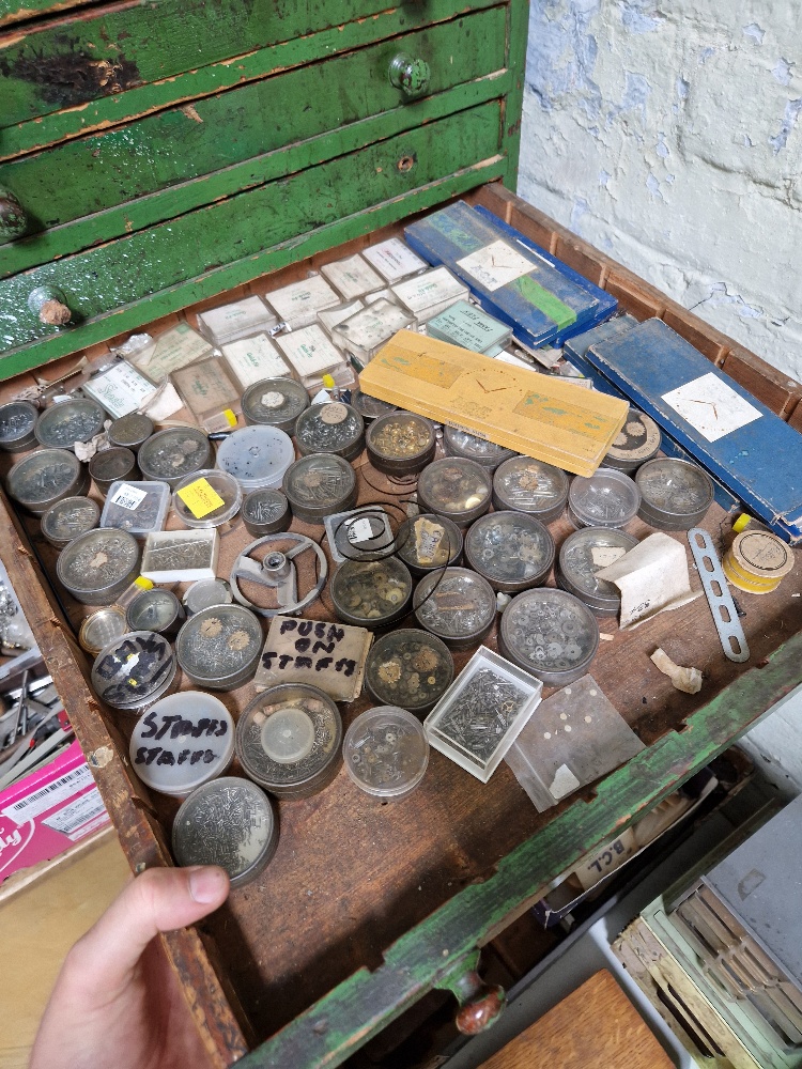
The image puts the white paper label located at (711, 406) at a depth of thirty-seven centimetres.
The clear plastic lid located at (182, 743) lies at roughly thirty-one centimetres from the camera.
From the lens, the metal tool is about thirty-four centimetres away.
In this image, the depth of the dusty container lid located at (290, 740) is roughly thirty centimetres.
Comparing the point at (622, 528) and the round plastic container located at (227, 829), the more distant object is the point at (622, 528).
The point at (320, 821) sits twenty-nine centimetres from the camera.
